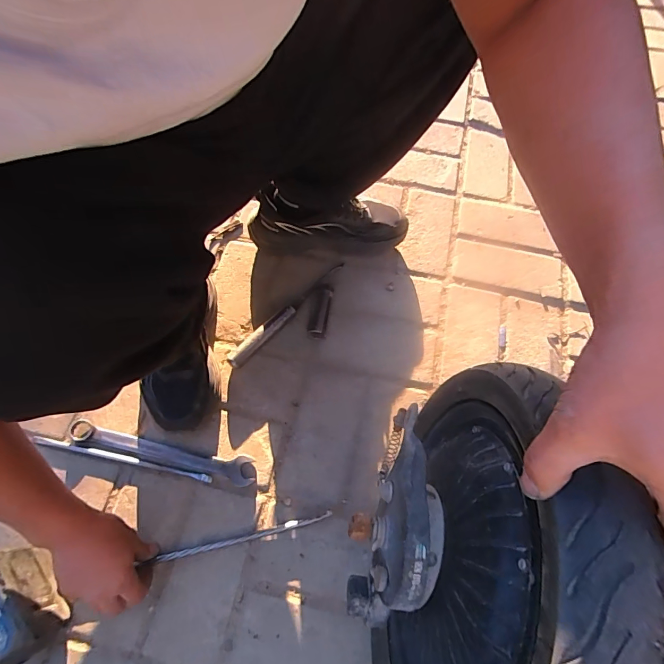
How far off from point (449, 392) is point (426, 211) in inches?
17.23

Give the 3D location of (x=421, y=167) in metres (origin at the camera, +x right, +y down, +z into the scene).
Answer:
(0.179, -0.329, 0.789)

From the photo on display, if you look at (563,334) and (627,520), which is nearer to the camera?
(627,520)

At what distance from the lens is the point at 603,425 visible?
0.194 metres

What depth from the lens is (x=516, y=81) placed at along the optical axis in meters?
0.266

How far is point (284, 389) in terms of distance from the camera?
1.953 ft

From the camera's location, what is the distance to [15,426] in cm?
38.3

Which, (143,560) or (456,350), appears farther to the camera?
(456,350)

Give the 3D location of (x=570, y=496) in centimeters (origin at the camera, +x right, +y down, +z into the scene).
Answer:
(13.4, 9.3, 22.3)

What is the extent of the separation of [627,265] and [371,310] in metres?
0.468

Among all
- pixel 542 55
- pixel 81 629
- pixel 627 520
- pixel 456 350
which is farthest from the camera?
pixel 456 350

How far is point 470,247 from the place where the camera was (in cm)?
71.0

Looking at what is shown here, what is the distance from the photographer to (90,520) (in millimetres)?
413

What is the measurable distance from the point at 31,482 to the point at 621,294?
481 millimetres

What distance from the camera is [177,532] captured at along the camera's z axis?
0.507m

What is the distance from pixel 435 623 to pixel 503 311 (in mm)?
482

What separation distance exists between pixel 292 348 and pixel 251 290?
5.00 inches

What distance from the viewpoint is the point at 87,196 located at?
0.797 feet

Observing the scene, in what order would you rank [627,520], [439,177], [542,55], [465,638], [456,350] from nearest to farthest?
[627,520], [542,55], [465,638], [456,350], [439,177]

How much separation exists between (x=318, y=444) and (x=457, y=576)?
0.952ft

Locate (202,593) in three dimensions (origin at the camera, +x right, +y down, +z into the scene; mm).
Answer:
(-158, 319, 483)

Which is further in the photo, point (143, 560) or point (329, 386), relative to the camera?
point (329, 386)

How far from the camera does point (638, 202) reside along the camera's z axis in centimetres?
20.2
